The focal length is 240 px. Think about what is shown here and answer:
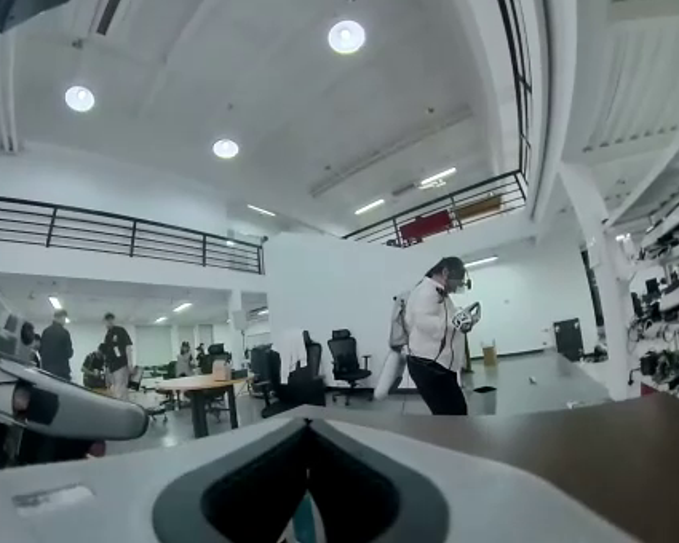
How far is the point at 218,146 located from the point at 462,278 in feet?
16.380

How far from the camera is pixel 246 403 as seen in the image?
150.33 inches

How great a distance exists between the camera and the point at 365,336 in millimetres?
3996

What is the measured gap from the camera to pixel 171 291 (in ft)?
14.133

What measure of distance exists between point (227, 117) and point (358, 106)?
2.902 m

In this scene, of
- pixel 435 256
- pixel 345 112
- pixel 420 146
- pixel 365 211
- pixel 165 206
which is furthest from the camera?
pixel 365 211

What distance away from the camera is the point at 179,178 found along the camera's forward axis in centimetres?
488.6

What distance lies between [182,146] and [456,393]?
21.640 feet

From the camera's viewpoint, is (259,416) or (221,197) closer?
(259,416)

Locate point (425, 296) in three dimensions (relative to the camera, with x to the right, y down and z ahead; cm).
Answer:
(56.0, 15.2, 153.2)

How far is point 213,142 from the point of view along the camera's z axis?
4957 millimetres

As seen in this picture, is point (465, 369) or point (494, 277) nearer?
point (465, 369)

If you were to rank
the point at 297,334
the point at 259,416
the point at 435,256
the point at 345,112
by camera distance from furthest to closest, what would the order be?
the point at 345,112 → the point at 435,256 → the point at 259,416 → the point at 297,334

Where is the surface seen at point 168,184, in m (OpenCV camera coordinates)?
(-3.794, -2.096, 4.615)

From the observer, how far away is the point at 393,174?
7.751m

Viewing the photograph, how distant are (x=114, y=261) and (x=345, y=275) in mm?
4164

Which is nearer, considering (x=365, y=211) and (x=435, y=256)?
(x=435, y=256)

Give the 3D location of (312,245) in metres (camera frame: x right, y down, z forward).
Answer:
(-0.552, -0.549, 4.957)

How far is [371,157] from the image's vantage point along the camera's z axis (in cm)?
686.6

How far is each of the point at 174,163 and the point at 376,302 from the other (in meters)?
5.467

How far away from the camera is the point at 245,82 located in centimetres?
388.9

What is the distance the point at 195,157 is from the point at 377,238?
499.1 cm

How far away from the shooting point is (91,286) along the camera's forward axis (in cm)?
307.5
